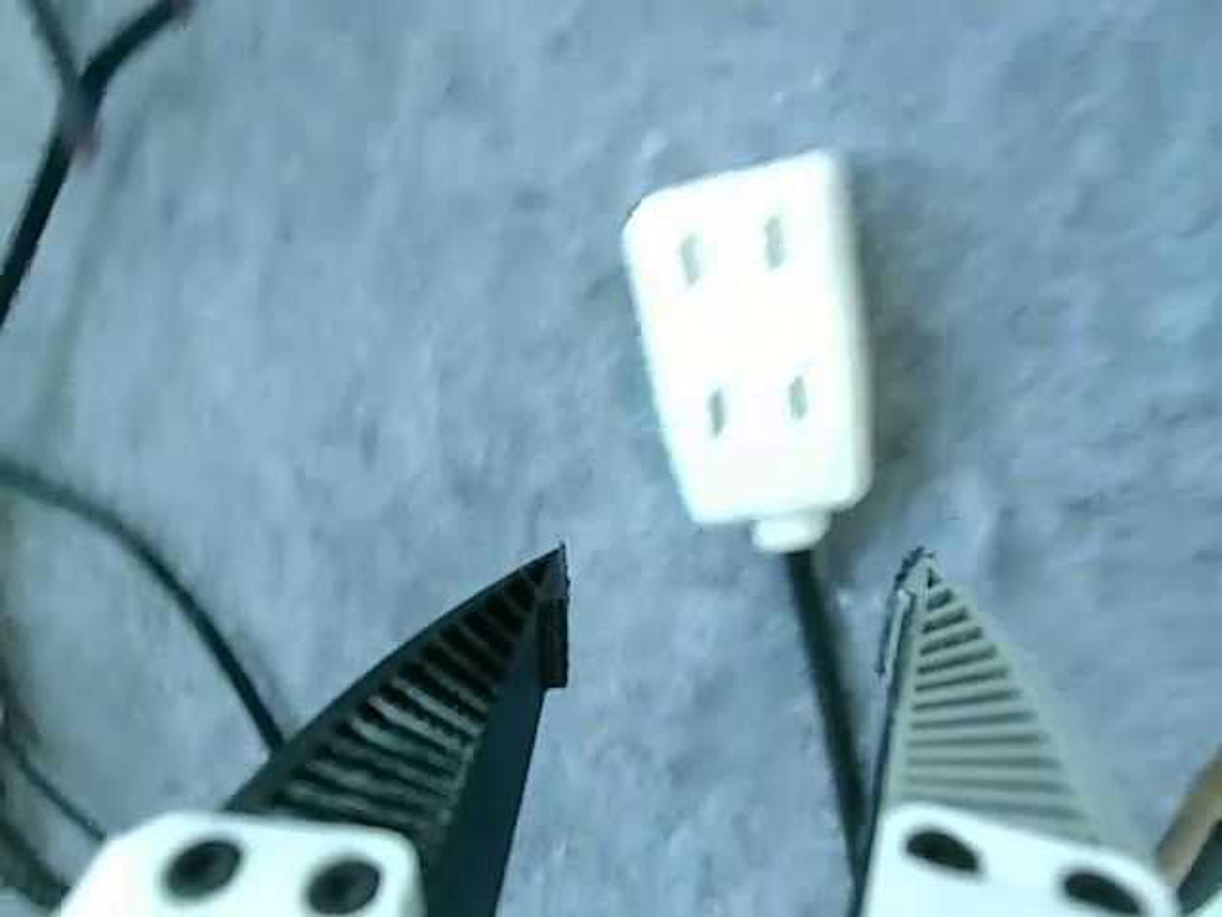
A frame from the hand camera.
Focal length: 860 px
Input: Looking at this picture, how long is the white two-socket outlet block @ (x=739, y=258)? Give it in millimetres.
Output: I'd guess 59 millimetres.
Input: open gripper how much for the white two-socket outlet block @ (x=739, y=258)? Give it in millimetres.
Output: About 32 millimetres across.
